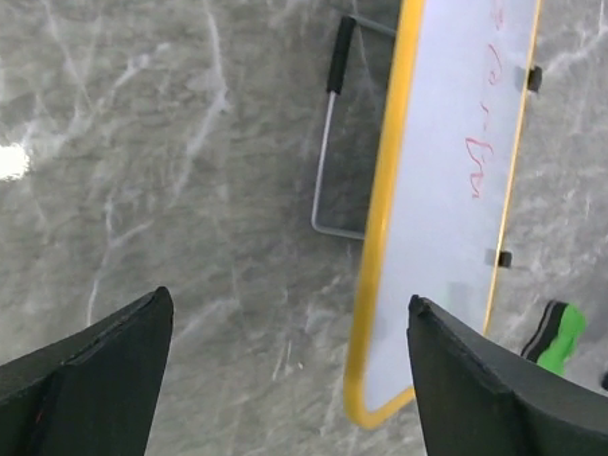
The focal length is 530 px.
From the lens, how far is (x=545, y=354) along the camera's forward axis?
46.4cm

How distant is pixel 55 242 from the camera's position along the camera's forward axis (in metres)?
0.300

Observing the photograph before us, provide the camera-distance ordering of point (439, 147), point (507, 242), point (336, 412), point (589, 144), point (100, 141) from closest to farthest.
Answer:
point (439, 147), point (100, 141), point (336, 412), point (507, 242), point (589, 144)

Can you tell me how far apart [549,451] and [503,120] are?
323 millimetres

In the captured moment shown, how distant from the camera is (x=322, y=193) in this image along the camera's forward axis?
0.374 metres

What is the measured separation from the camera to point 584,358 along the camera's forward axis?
0.519 meters

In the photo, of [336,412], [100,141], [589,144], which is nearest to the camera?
[100,141]

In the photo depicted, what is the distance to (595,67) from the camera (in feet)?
1.623

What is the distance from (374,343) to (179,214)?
18.8cm

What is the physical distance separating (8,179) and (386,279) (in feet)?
0.727

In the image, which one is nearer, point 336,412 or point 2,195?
point 2,195

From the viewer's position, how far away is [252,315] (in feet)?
1.168

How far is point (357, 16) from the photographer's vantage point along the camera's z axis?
14.81 inches

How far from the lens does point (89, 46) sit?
0.988 ft

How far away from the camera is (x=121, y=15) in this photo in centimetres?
30.8

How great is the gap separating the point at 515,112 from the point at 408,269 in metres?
0.249

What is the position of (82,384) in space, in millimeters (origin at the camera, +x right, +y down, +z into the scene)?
(-40, 28, 94)

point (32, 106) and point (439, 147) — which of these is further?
point (32, 106)

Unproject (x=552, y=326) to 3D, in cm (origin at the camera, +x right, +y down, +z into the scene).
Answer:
(22.9, 9.1, 47.9)

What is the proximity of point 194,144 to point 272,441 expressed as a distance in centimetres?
21.3

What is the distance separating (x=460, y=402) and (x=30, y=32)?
11.64 inches

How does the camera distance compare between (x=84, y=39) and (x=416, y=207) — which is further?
(x=84, y=39)

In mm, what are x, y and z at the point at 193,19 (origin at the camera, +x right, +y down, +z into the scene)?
(-68, -128, 326)
